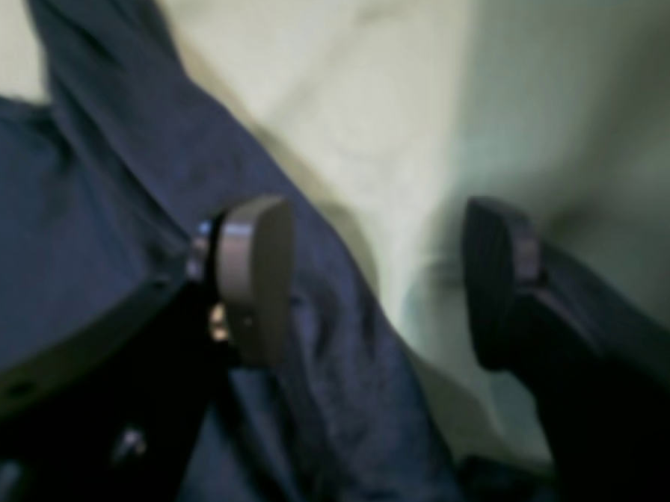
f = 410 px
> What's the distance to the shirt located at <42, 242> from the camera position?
about 189mm
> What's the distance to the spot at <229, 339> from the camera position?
about 90mm
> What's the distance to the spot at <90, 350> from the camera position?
about 64mm
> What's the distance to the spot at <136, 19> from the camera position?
about 193mm
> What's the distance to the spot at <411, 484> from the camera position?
about 129mm
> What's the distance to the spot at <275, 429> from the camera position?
about 145mm
